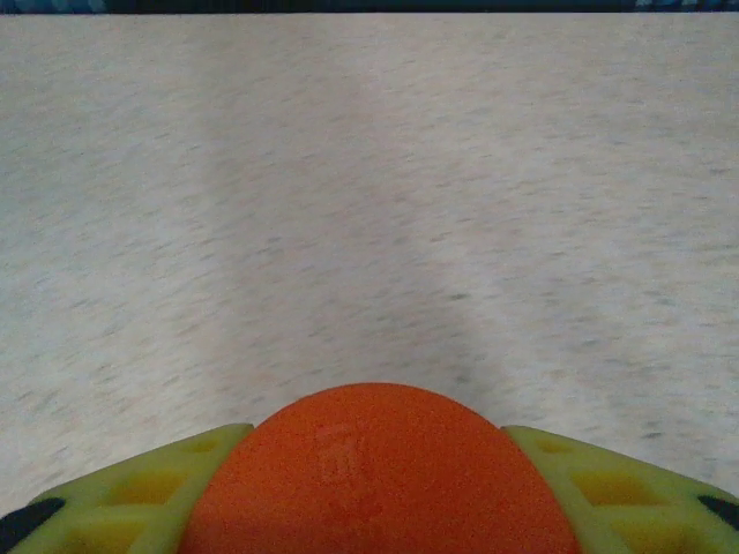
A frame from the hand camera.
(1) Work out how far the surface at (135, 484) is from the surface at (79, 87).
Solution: 39.5 centimeters.
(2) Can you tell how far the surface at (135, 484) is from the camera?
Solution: 7.0 centimeters.
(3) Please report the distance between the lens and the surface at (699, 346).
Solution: 20.8 centimeters.
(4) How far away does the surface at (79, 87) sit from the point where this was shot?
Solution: 35.7 centimeters.
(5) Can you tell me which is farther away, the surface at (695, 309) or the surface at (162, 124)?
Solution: The surface at (162, 124).
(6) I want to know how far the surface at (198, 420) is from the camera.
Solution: 20.4 centimeters.
